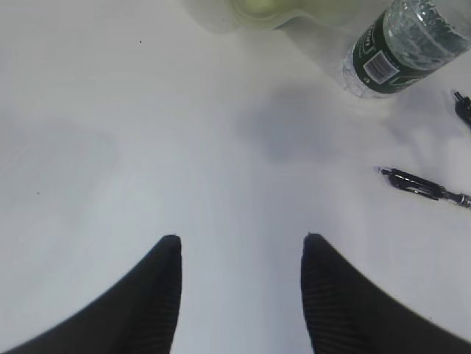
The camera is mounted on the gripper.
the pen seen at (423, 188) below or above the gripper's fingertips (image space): above
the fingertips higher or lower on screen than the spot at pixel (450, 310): higher
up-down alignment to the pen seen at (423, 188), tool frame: down: 2.6 inches
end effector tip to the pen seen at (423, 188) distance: 10.6 inches
